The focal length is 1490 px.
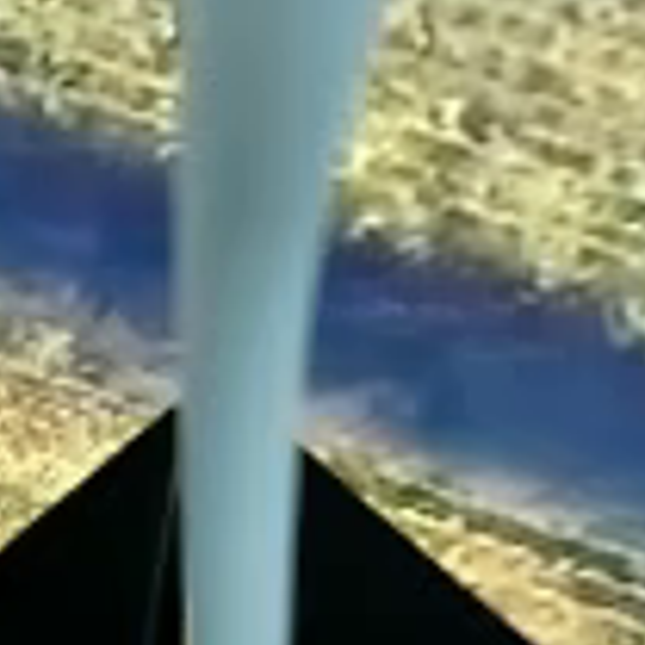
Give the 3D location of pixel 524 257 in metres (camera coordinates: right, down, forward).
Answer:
(0.032, -0.011, 0.243)

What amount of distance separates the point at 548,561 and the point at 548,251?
52 mm

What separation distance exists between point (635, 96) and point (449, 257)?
0.038m

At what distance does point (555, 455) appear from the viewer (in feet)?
0.819

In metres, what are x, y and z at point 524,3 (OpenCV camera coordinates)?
(0.031, -0.050, 0.235)

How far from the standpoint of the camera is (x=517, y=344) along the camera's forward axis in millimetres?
246

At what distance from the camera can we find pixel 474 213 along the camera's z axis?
0.242 metres

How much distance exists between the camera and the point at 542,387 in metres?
0.247

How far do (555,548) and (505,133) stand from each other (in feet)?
0.227

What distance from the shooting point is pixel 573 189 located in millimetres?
240

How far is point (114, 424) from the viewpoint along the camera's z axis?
25.4cm

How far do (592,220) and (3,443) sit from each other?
0.106m

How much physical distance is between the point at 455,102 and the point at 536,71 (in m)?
0.013

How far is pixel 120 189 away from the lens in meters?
0.244

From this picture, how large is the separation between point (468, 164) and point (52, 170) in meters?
0.068

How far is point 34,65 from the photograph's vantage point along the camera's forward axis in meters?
0.241

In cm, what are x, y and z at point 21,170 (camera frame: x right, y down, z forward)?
(-5.0, -2.5, 24.5)

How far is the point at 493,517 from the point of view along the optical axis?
0.829 feet
